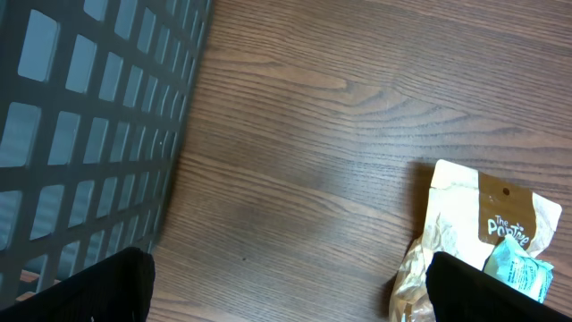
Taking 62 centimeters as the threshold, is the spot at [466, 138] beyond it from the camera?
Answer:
No.
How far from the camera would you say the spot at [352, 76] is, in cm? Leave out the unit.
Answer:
30.9
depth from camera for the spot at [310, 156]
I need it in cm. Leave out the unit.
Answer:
31.4
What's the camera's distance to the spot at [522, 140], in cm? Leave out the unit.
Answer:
29.8
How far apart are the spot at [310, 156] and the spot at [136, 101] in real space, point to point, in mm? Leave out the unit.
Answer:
177
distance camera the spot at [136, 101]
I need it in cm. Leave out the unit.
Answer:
19.7
